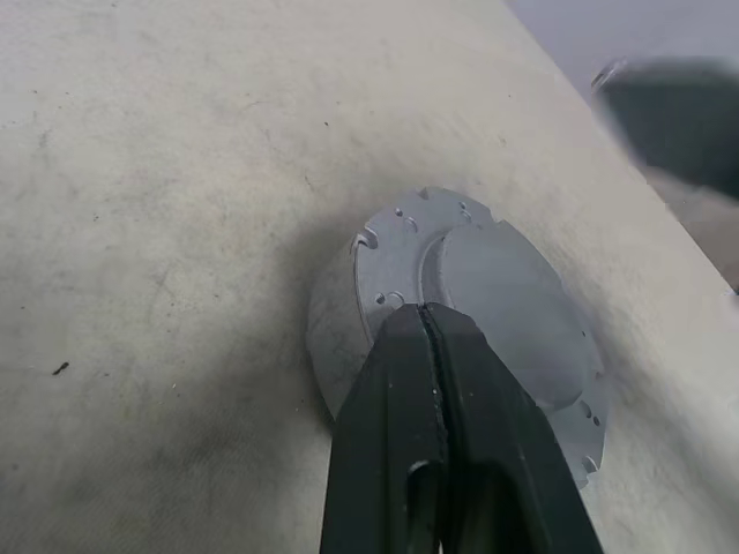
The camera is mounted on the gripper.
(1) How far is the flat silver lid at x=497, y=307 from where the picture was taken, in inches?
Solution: 4.8 inches
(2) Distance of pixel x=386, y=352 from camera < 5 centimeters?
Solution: nope
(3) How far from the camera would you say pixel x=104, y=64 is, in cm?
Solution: 13.3 centimeters
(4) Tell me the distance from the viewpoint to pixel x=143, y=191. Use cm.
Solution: 11.9 centimeters
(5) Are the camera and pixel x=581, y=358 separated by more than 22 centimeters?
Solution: nope
